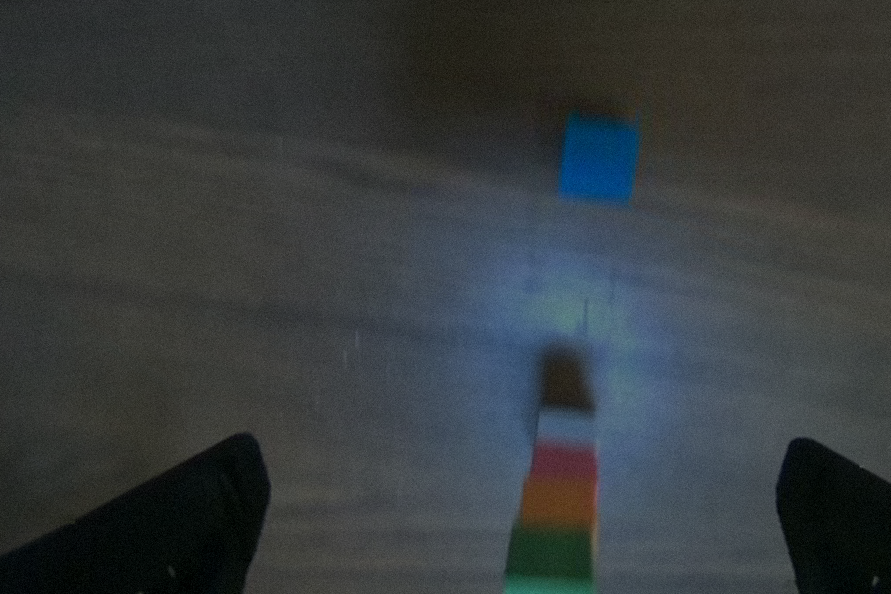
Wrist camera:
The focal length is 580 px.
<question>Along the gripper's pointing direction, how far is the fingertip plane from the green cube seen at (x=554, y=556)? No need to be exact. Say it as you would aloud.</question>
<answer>two inches</answer>
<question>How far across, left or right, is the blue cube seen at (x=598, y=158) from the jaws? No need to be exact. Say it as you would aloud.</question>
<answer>right one inch</answer>
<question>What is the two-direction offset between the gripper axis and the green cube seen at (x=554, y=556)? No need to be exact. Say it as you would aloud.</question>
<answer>right zero inches; down three inches</answer>
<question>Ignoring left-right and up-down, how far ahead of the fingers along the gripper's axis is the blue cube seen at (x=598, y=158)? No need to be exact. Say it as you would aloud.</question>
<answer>five inches</answer>
